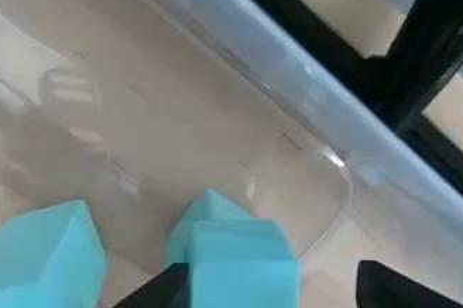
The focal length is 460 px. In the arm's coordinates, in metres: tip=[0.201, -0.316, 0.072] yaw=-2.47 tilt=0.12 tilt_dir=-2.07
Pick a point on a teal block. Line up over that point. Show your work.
Teal block: pixel (213, 206)
Where the gripper would land: (267, 250)
Error right in the picture: about -0.012 m
Error up in the picture: about -0.003 m
Picture right, in the arm's axes = (cos(yaw), sin(yaw)) = (cos(-2.47), sin(-2.47)) = (-0.783, -0.622)
Picture up, in the arm's axes = (-sin(yaw), cos(yaw)) = (0.622, -0.783)
Move = error right * picture right + error up * picture up = -0.012 * (-0.783, -0.622) + (-0.003) * (0.622, -0.783) = (0.008, 0.010) m
Target = tip + move = (0.201, -0.316) + (0.008, 0.010) = (0.209, -0.306) m
Distance to move = sqrt(0.008^2 + 0.010^2) = 0.013 m
Already lined up (within 0.02 m)? 0.013 < 0.02, so yes
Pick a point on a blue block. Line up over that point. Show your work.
Blue block: pixel (19, 301)
Where the gripper would land: (267, 250)
Error right in the picture: about -0.066 m
Error up in the picture: about -0.010 m
Picture right, in the arm's axes = (cos(yaw), sin(yaw)) = (cos(-2.47), sin(-2.47)) = (-0.783, -0.622)
Picture up, in the arm's axes = (-sin(yaw), cos(yaw)) = (0.622, -0.783)
Move = error right * picture right + error up * picture up = -0.066 * (-0.783, -0.622) + (-0.010) * (0.622, -0.783) = (0.045, 0.049) m
Target = tip + move = (0.201, -0.316) + (0.045, 0.049) = (0.246, -0.267) m
Distance to move = sqrt(0.045^2 + 0.049^2) = 0.067 m
Already lined up (within 0.02 m)? 0.067 >= 0.02, so no
